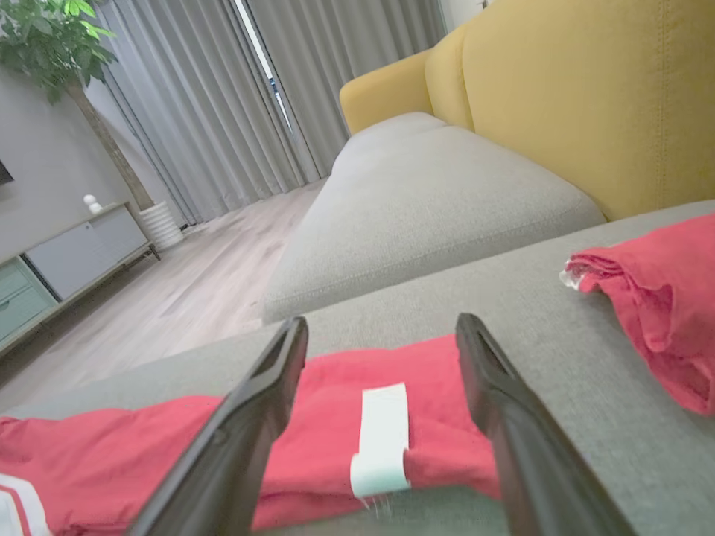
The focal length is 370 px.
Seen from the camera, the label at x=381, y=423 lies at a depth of 18.5 cm.
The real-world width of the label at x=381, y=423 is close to 2.5 cm.
